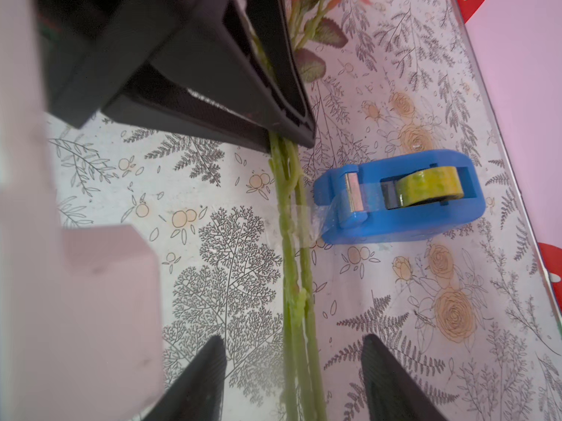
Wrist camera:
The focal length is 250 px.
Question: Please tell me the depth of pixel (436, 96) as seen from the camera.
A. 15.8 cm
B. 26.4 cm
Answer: B

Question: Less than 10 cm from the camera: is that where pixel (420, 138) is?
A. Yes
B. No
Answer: B

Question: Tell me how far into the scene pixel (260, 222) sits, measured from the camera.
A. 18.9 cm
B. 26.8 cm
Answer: A

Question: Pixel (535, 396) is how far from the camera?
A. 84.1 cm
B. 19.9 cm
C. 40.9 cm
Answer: B

